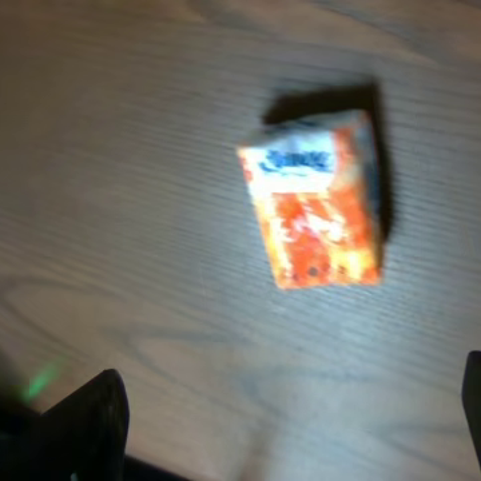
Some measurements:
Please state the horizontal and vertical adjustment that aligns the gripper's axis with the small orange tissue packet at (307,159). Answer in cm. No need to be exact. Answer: right 1 / up 3
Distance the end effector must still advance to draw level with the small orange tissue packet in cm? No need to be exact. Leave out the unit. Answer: 10
